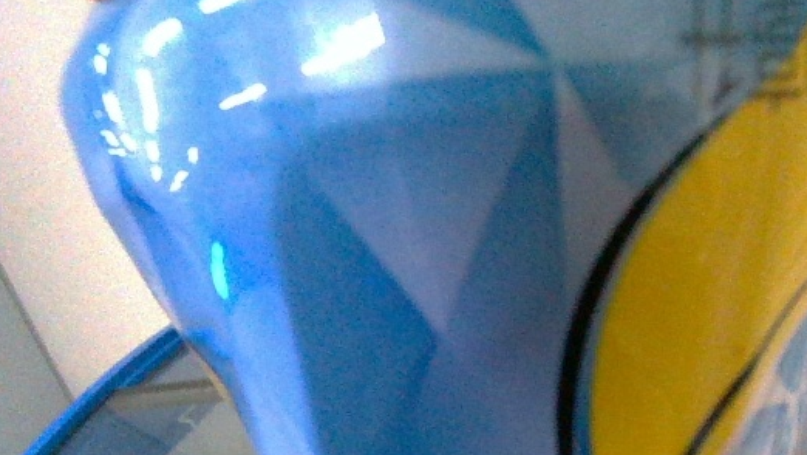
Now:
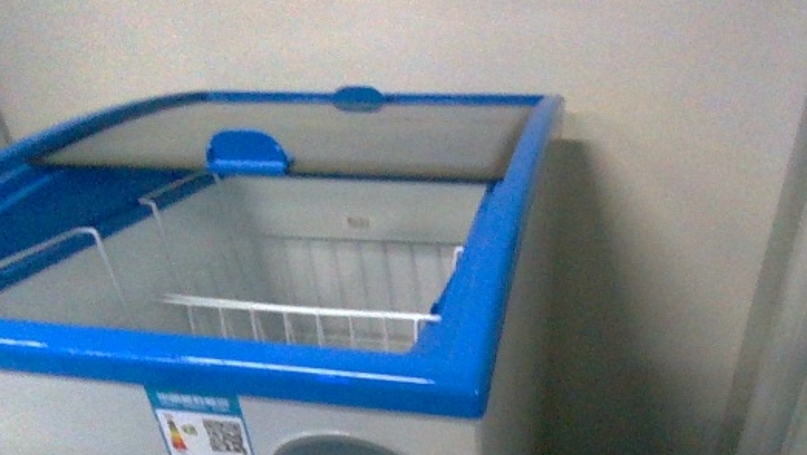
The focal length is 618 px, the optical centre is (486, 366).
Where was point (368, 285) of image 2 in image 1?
hidden
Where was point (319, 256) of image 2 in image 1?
hidden
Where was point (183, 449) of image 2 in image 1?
out of view
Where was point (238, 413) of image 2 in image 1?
out of view
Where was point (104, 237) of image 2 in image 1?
out of view
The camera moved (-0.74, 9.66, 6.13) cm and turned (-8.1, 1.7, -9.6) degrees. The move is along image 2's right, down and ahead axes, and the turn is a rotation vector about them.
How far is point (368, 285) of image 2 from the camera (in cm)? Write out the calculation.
Match in image 1: hidden, so can't triangulate
Depth by eye ≈ 100.8 cm
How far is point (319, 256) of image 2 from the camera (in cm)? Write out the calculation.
Match in image 1: hidden, so can't triangulate
Depth by eye ≈ 99.5 cm
